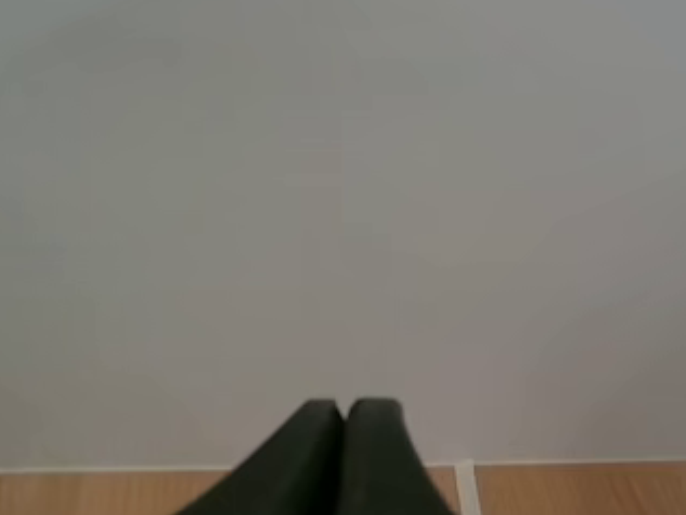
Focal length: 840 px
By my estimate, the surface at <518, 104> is 0.358 meters from the camera.
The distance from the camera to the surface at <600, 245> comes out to 0.416 meters.
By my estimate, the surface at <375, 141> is 0.369 meters from the camera.
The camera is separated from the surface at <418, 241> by 0.410 meters.
